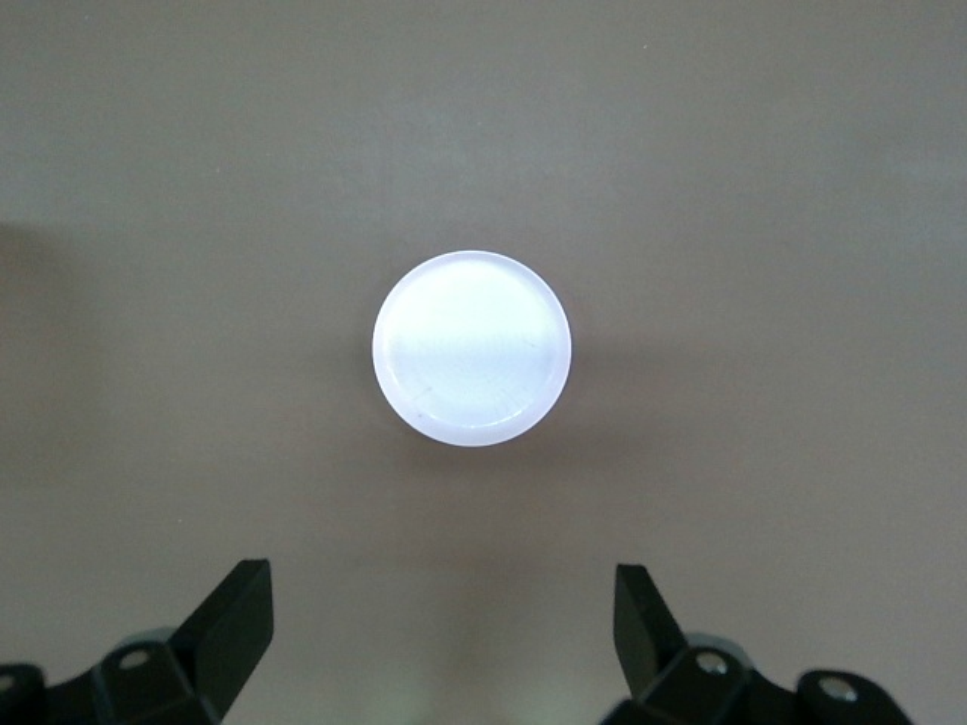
Query: Tell me how wide the white plate is.
Result: About 18.3 cm.
